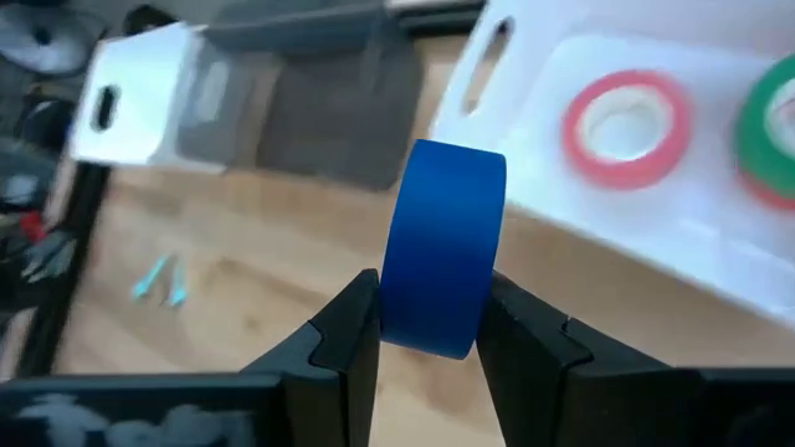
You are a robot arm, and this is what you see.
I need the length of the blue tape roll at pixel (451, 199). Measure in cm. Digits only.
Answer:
5.3
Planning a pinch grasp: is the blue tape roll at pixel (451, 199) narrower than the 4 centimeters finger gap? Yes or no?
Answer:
yes
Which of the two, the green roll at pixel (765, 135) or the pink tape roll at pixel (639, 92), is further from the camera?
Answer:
pink tape roll
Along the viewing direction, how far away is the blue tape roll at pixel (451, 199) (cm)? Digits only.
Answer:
9.4
